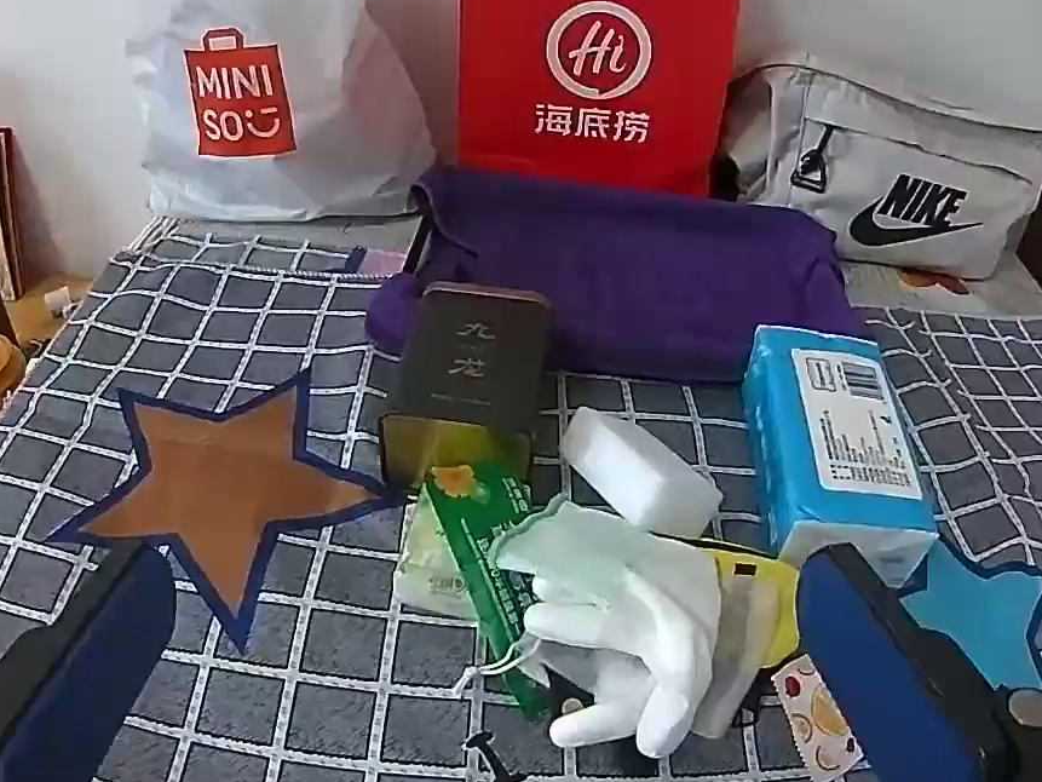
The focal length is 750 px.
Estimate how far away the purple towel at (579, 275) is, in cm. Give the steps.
Physical size ~ 33.8 cm
Edges: (419, 259), (849, 304)
Apparent size = sqrt((849 - 419)**2 + (304 - 259)**2) = 432 px
Distance from the camera = focal length * physical size / apparent size = 750 * 33.8 / 432 = 58.7 cm
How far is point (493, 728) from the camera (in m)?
0.298
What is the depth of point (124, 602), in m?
0.086
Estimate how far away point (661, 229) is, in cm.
63.1
